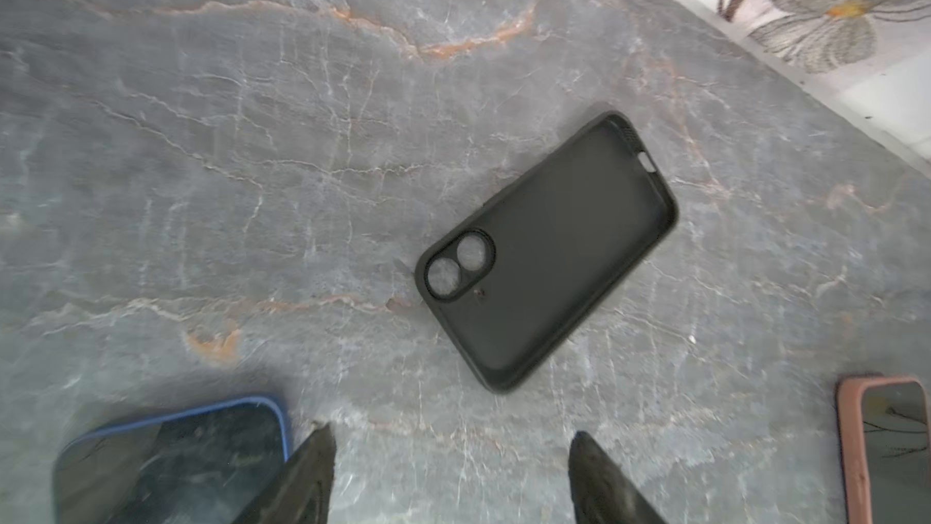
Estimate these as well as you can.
Pushing it away from the image centre, which direction does the blue-edged phone @ (172, 478) go: left or right?
[1] left
[2] right
[1] left
If the gripper swept sideways toward the blue-edged phone @ (172, 478), which of its sides, left or right, would the gripper reach last, as seen from the camera?
[1] right
[2] left
[2] left
